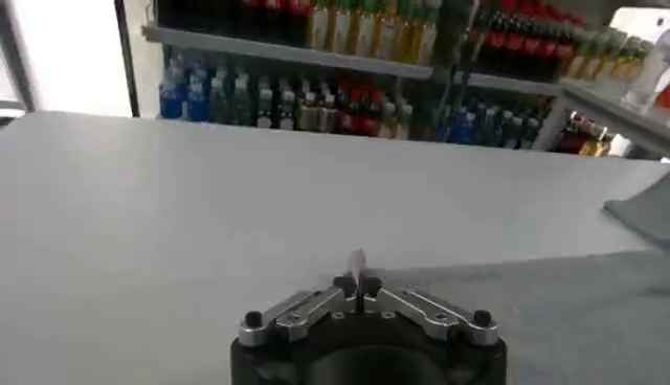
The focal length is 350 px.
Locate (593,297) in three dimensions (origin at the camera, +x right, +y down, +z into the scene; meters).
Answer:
(0.198, 0.077, 0.263)

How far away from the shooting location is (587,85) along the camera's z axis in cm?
107.3

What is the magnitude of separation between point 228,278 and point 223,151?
0.543 feet

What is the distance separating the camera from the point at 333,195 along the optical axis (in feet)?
1.035

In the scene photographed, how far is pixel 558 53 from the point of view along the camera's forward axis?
4.074 feet

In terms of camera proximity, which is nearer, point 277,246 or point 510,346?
point 510,346

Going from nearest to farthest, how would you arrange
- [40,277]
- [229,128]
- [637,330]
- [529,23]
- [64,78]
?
[40,277] → [637,330] → [229,128] → [529,23] → [64,78]

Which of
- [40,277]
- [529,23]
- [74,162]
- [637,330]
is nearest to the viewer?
[40,277]

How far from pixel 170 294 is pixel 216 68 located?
1.131 m

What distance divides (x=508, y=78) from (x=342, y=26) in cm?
61.2

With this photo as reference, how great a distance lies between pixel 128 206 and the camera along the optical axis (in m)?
0.256

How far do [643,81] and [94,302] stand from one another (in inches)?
50.04

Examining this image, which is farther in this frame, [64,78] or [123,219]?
[64,78]

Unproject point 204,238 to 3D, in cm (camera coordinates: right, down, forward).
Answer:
(-9.3, 2.9, 24.4)

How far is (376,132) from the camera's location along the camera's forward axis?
125.1 cm

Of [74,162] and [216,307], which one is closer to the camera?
[216,307]

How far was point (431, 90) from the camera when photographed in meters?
1.197

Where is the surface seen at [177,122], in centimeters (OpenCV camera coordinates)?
(-17.2, -8.1, 37.4)

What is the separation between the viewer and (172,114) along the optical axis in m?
1.077

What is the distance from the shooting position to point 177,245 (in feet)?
0.766

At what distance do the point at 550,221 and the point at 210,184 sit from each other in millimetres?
329

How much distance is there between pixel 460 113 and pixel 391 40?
1.396 ft

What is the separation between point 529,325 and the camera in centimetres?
23.0
